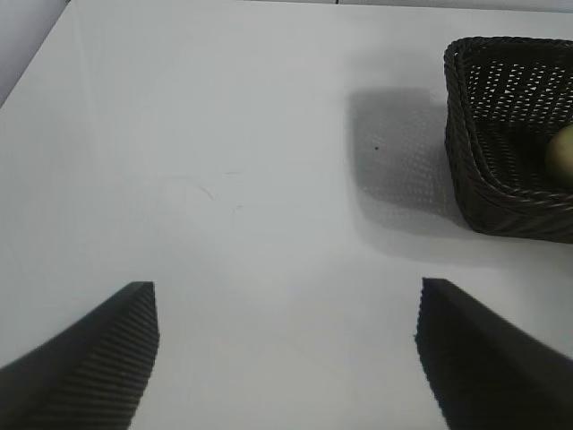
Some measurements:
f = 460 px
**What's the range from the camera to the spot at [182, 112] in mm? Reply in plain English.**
Close to 505 millimeters.

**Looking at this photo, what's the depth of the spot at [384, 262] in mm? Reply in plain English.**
Close to 398 millimeters.

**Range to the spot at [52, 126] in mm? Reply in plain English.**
Around 483 millimeters.

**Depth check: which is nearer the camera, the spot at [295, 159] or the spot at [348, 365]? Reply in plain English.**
The spot at [348, 365].

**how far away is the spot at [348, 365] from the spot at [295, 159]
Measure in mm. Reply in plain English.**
Straight line: 211 millimeters.

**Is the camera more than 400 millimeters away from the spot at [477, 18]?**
Yep.

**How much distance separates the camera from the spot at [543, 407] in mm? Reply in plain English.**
Maybe 70 millimeters.

